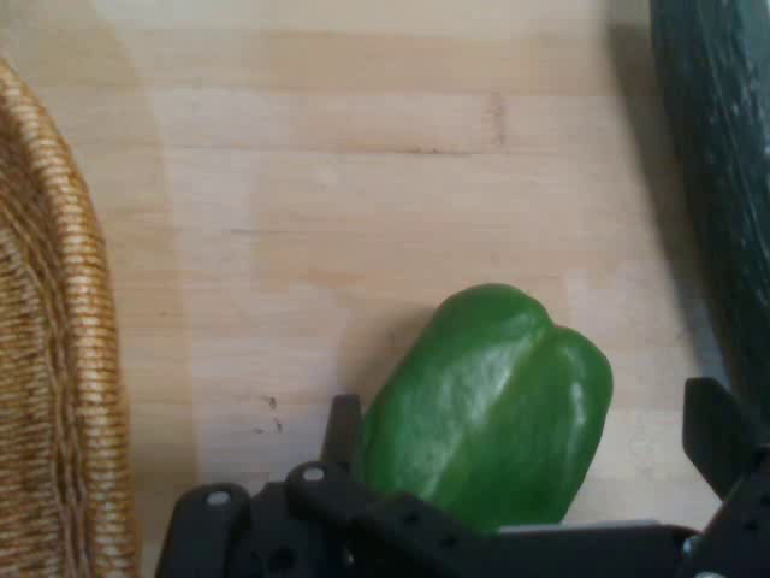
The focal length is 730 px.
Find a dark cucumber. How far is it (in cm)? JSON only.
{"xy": [712, 42], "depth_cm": 23.5}
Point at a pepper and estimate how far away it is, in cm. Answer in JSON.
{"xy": [485, 424], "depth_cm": 20.3}
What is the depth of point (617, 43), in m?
0.29
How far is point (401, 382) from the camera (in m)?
0.21
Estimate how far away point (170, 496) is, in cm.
25.7
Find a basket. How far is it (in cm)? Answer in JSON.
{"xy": [65, 475], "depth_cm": 25.2}
